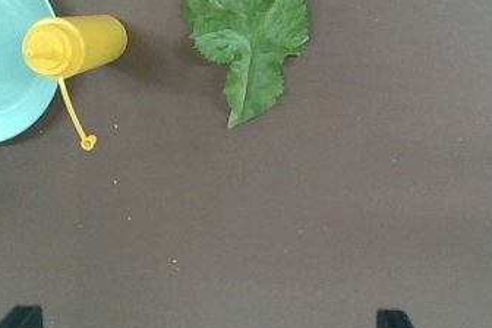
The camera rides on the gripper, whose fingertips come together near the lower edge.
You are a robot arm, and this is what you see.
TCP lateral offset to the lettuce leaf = 6 mm to the right.
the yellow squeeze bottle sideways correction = 127 mm to the left.
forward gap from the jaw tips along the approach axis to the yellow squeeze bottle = 266 mm.
